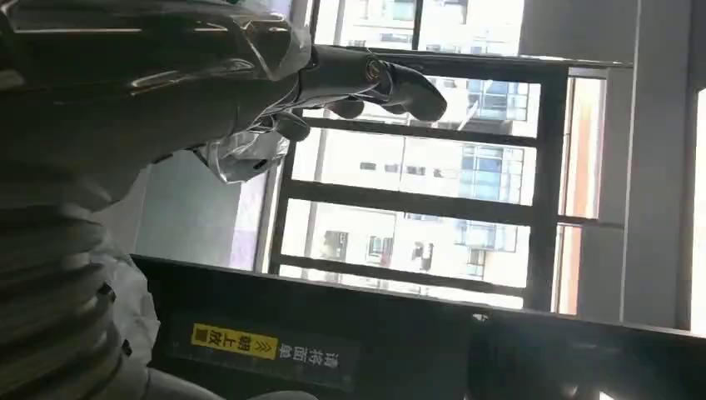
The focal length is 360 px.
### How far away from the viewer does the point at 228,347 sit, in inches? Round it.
14 inches

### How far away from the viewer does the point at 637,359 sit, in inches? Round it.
12 inches

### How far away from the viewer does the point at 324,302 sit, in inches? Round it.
14 inches

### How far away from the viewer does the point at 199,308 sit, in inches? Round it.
14 inches

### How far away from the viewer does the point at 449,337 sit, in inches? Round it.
13 inches

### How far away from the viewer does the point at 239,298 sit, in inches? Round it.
14 inches

